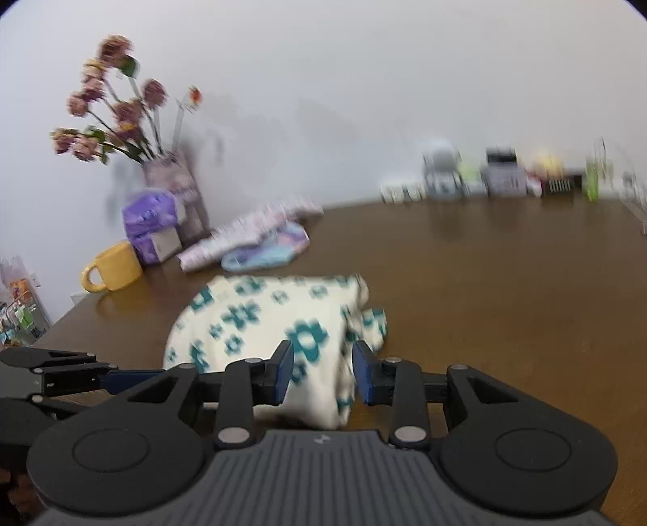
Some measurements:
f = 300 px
<question>Tell me by how much the surface at x=529, y=98 is farther from the camera than the surface at x=291, y=412.</question>
<answer>384 mm</answer>
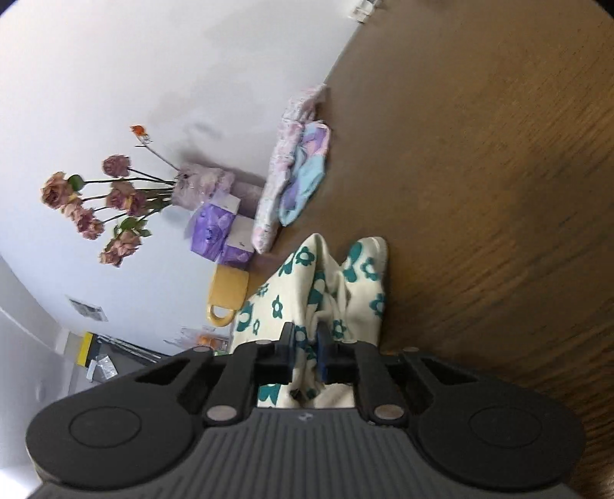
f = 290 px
<question>Tell me by how much the surface at x=165, y=346 is farther from the camera than the surface at x=378, y=140.</question>
<answer>2117 mm</answer>
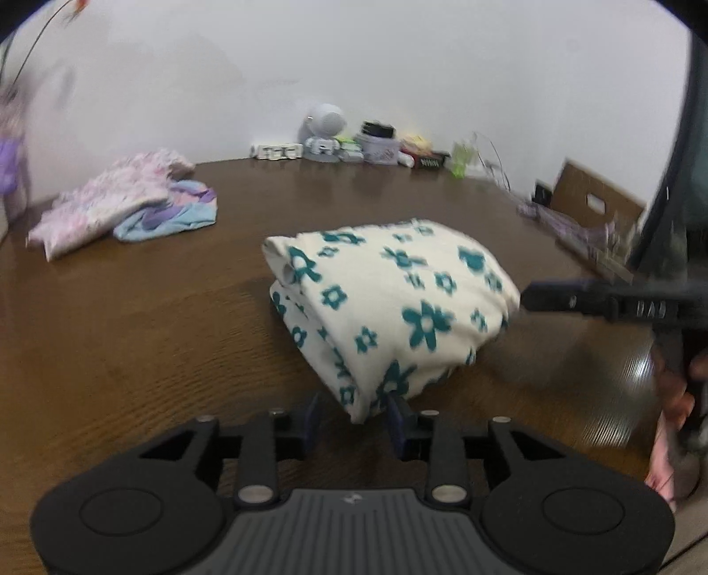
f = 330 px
<question>Tell me by how much the surface at x=409, y=149 is farther from the camera than the surface at x=319, y=125.</question>
<answer>180 mm</answer>
